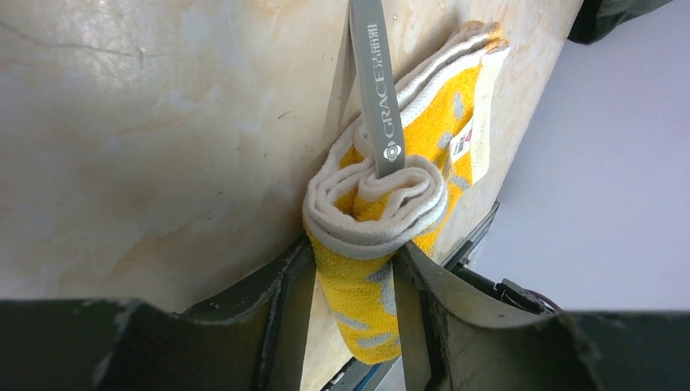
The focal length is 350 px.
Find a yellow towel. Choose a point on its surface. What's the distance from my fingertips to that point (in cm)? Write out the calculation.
Where the fingertips would meet: at (350, 241), depth: about 14.9 cm
Yellow towel: at (367, 213), depth: about 12.8 cm
Forward = object depth - fingertip depth = 12.8 - 14.9 = -2.1 cm
Right of the fingertips: about 0.6 cm
Down from the fingertips: about -1.3 cm
Straight-line distance = sqrt(forward^2 + right^2 + down^2) = sqrt((-2.1)^2 + 0.6^2 + (-1.3)^2) = 2.5 cm
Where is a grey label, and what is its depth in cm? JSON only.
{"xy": [377, 97], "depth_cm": 12.1}
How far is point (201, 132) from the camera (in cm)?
8.6
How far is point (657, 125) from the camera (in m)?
0.59
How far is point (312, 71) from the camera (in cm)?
11.0
